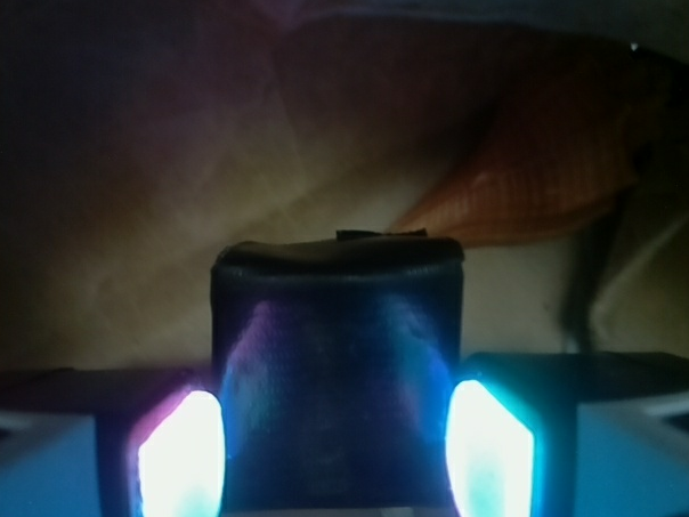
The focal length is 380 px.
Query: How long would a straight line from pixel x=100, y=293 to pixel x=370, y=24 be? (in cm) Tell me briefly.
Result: Around 8.8 centimeters, point to point.
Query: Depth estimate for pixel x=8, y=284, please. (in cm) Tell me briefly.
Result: Its depth is about 7.7 centimeters.
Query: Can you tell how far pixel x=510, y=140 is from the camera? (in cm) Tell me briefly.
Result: Around 8.5 centimeters.
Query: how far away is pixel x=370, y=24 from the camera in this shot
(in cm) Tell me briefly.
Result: That's 8.7 centimeters.
